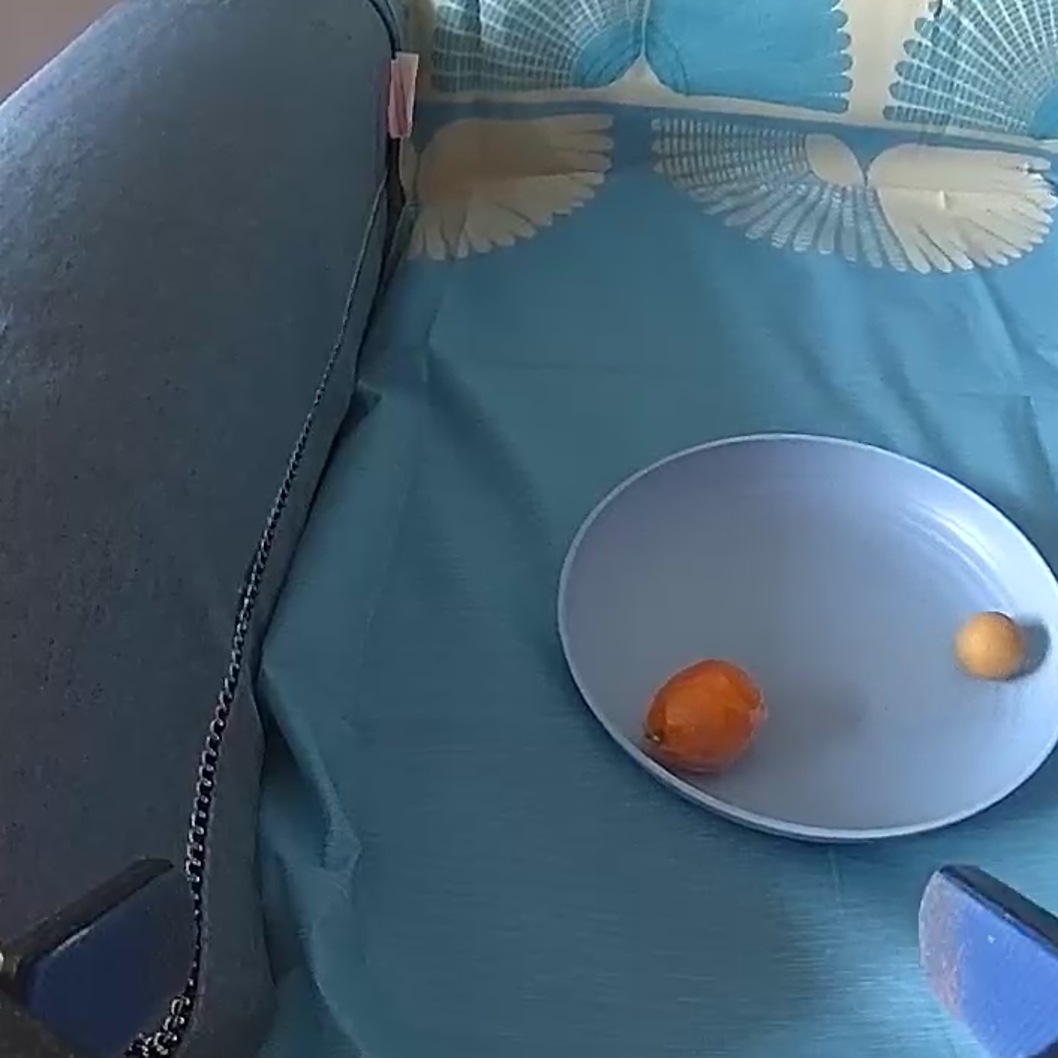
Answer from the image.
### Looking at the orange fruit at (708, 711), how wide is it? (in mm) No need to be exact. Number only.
35

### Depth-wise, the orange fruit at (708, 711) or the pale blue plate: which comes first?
orange fruit

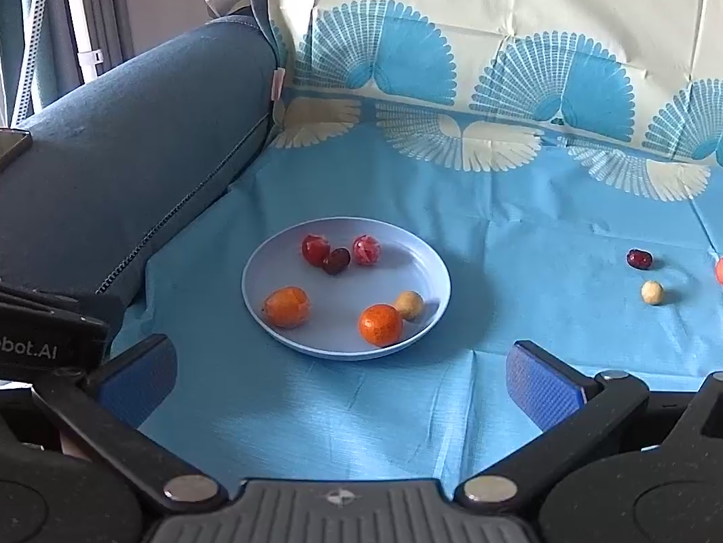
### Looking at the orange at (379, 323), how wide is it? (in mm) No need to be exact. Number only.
38

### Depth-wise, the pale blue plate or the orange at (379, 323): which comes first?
orange

